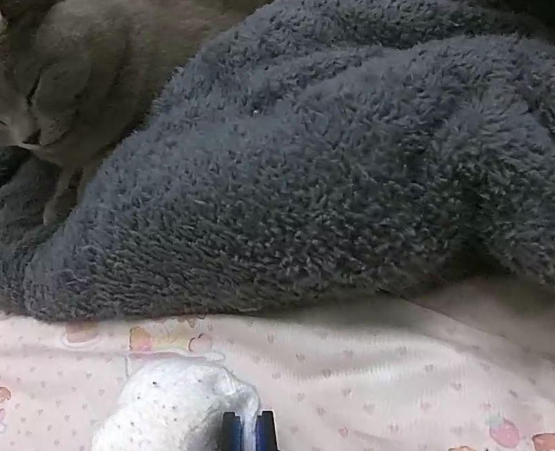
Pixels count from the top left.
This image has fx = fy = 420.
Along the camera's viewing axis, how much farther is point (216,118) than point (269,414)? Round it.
6 cm
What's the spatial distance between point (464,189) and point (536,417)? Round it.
8 cm
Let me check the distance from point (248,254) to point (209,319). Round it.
5 cm
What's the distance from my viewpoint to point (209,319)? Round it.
19 cm
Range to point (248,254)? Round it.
15 cm
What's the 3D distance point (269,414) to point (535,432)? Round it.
9 cm
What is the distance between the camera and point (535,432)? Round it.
11 cm
